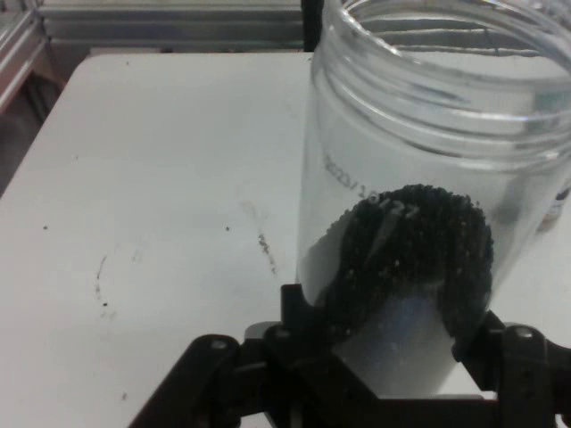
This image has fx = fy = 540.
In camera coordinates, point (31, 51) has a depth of thirty inches.
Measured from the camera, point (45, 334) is fourteen inches away.
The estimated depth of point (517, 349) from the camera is five inches.
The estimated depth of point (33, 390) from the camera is thirteen inches.
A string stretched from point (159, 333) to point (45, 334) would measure three inches.
